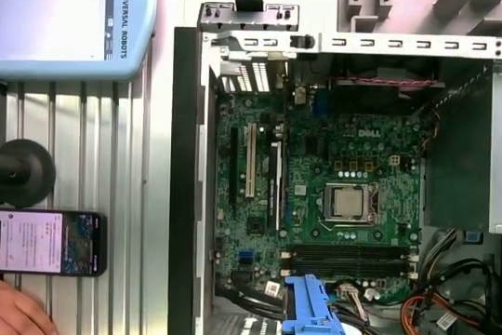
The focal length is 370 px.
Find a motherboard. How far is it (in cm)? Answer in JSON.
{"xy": [318, 194], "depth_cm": 43.9}
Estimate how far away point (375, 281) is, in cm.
43.5
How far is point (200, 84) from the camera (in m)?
0.287
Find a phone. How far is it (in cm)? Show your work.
Location: (34, 242)
Edges: (49, 210), (49, 274)
Apparent size = 274 - 210 = 64 px
Actual size ≈ 7.7 cm
Distance = focal length * actual size / apparent size = 370 * 7.7 / 64 = 44.5 cm
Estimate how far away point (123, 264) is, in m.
0.458
